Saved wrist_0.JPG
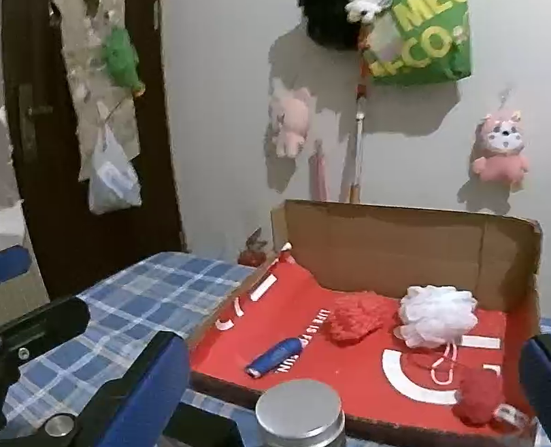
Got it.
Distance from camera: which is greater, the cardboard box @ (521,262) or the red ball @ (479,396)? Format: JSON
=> {"value": "cardboard box"}
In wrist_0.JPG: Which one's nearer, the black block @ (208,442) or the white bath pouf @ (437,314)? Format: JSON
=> {"value": "black block"}
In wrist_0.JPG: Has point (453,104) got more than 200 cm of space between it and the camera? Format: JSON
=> {"value": false}
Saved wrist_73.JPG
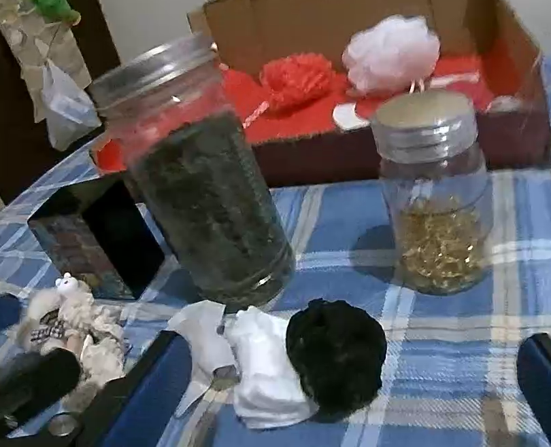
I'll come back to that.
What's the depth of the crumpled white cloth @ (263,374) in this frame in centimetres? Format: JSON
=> {"value_cm": 14.7}
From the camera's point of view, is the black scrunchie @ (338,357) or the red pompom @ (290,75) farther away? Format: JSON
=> {"value": "red pompom"}
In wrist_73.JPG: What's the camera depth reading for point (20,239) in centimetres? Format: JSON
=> {"value_cm": 42.1}
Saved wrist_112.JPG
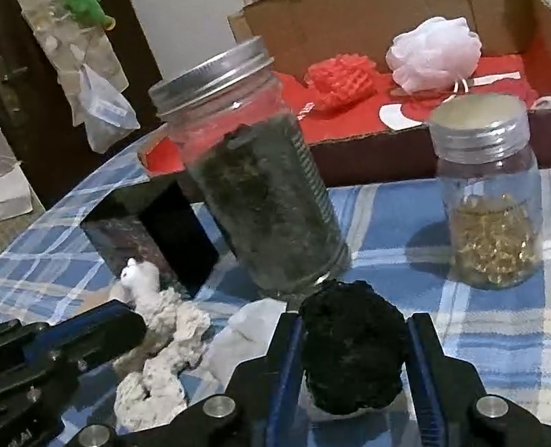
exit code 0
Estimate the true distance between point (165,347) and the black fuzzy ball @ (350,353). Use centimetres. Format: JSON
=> {"value_cm": 13.8}
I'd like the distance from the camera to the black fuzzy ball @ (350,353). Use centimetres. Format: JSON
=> {"value_cm": 10.6}
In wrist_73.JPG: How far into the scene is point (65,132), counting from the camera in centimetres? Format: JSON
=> {"value_cm": 138.4}
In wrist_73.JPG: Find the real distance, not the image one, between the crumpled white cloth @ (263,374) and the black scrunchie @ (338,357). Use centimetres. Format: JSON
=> {"value_cm": 3.1}
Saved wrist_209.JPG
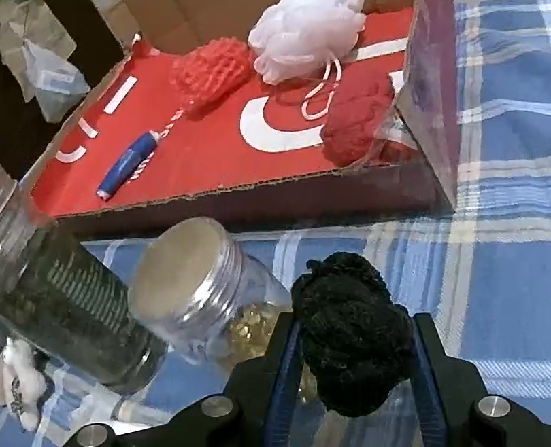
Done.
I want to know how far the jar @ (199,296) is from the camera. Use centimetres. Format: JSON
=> {"value_cm": 11.6}
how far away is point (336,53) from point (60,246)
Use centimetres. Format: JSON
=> {"value_cm": 24.8}
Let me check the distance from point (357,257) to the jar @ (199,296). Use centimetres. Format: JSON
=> {"value_cm": 4.9}
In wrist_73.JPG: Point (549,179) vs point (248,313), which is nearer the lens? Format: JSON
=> {"value": "point (248,313)"}
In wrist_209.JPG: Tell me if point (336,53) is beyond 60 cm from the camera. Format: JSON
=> {"value": false}
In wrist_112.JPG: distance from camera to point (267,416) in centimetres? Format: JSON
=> {"value_cm": 7.8}
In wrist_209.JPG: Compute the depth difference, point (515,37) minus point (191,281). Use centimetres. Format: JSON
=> {"value_cm": 12.8}
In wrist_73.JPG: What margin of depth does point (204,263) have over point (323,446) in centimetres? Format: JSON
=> {"value_cm": 6.3}
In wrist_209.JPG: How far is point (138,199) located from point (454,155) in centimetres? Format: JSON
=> {"value_cm": 25.0}
